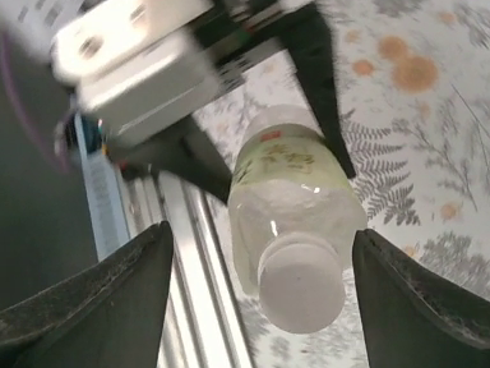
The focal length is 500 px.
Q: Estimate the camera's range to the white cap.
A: approx. 17 centimetres
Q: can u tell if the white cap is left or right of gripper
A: right
